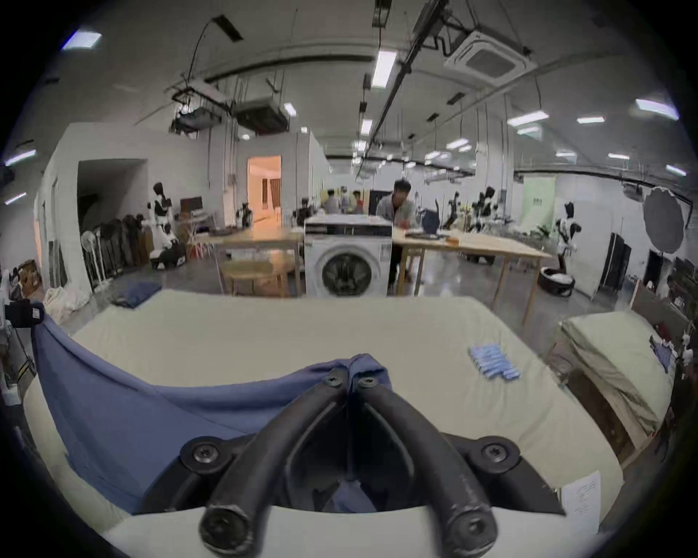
| distance from camera to the spot at (234, 277) | 4.9 ft. |
| the spot at (466, 283) z distance from camera | 8.9 ft. |
| greater camera distance (the spot at (289, 235), the spot at (184, 287)) | The spot at (184, 287). |
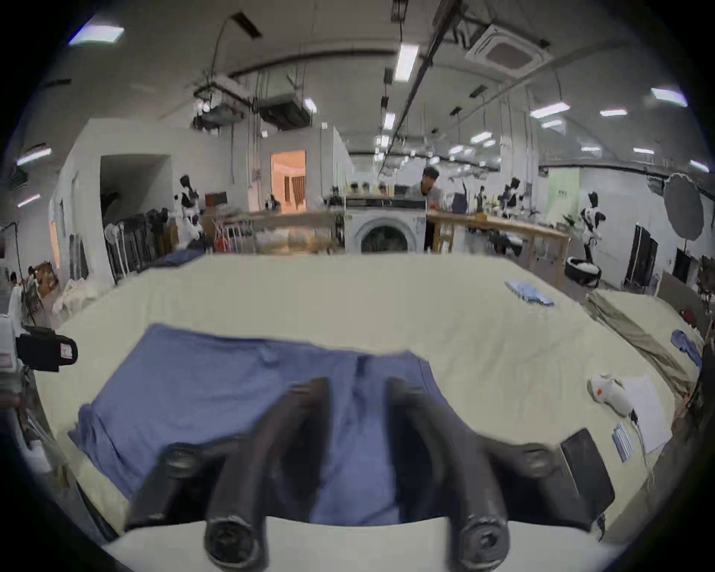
| distance from camera to the spot at (190, 207) | 9.2 ft. |
| the spot at (417, 112) z distance from camera | 20.4 ft. |
| greater camera distance (the spot at (531, 286), the spot at (247, 368)) | The spot at (531, 286). |
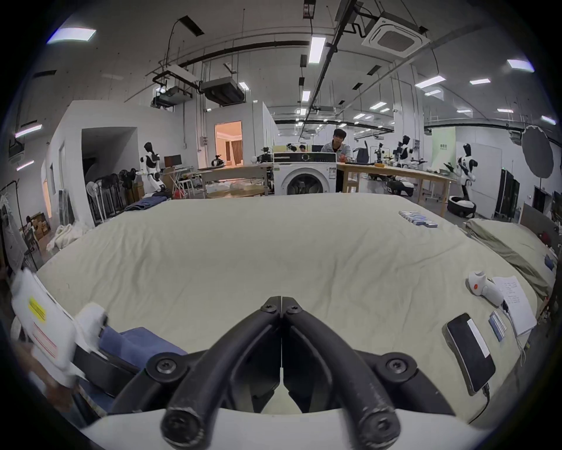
| distance from camera to the spot at (374, 93) | 16.7 ft. |
| the spot at (267, 221) z distance from camera | 2.1 ft. |
| greater camera distance (the spot at (339, 185), the spot at (175, 221)) | The spot at (339, 185). |
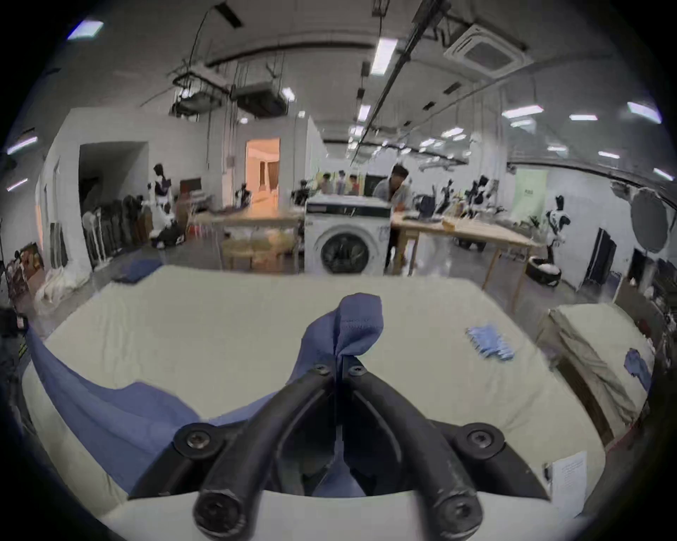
| distance from camera to the spot at (276, 148) | 17.1 ft. |
| the spot at (469, 249) z distance from camera | 11.5 ft. |
| greater camera distance (the spot at (497, 249), the spot at (290, 158)) | The spot at (290, 158). |
